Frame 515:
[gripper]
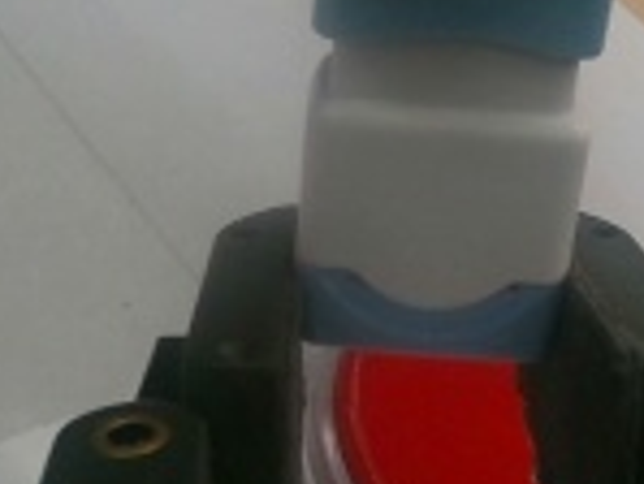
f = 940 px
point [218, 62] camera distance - 10.0 inches
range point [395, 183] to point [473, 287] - 0.5 inches
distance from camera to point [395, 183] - 3.0 inches
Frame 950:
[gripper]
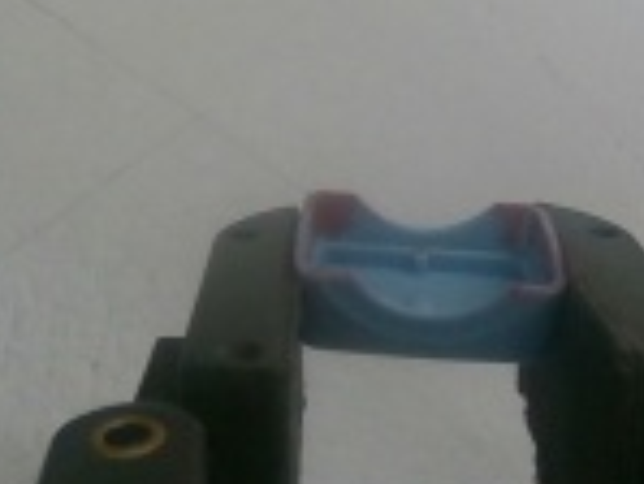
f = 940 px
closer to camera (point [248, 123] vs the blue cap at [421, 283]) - the blue cap at [421, 283]
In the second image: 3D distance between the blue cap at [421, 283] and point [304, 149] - 4.4 inches
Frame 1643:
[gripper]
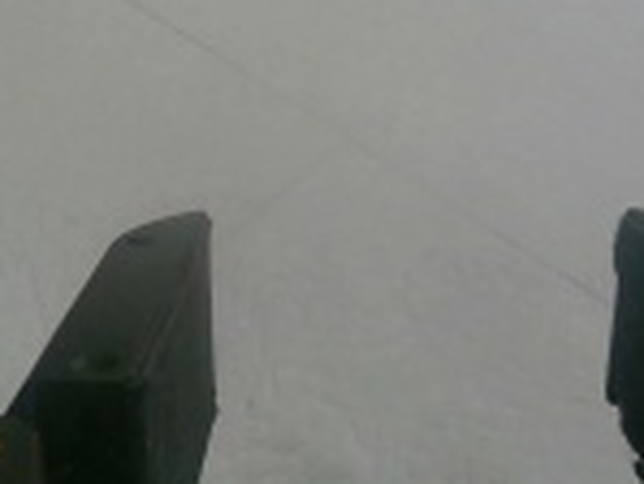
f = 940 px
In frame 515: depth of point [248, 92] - 9.9 inches
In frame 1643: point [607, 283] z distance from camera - 6.7 inches
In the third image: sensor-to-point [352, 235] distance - 6.8 inches
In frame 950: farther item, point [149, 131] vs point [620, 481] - point [149, 131]
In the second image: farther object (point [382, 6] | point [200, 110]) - point [382, 6]
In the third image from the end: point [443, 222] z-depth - 3.1 inches
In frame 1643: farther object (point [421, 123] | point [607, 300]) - point [421, 123]
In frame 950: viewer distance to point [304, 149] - 7.7 inches
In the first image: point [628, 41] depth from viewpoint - 15.7 inches
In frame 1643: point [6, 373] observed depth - 5.8 inches
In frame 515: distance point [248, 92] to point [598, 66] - 6.9 inches
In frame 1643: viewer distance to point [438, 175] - 7.3 inches
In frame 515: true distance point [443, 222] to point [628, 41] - 13.9 inches
